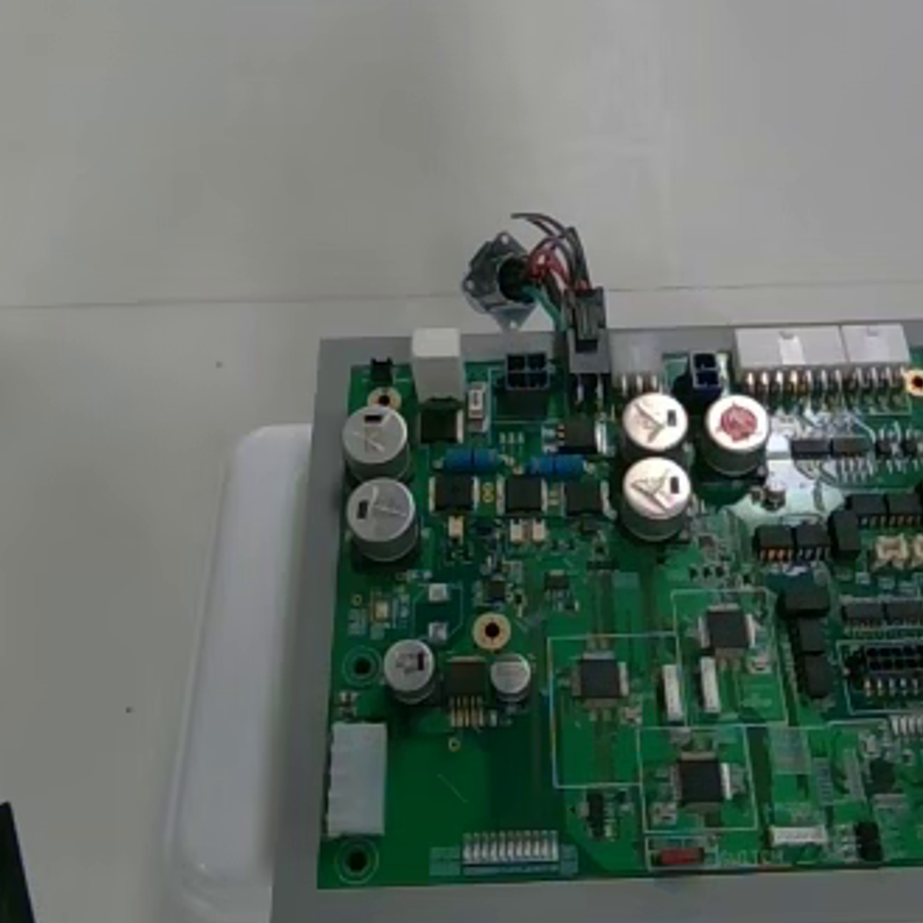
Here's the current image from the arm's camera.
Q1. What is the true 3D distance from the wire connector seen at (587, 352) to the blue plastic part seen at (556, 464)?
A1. 33 mm

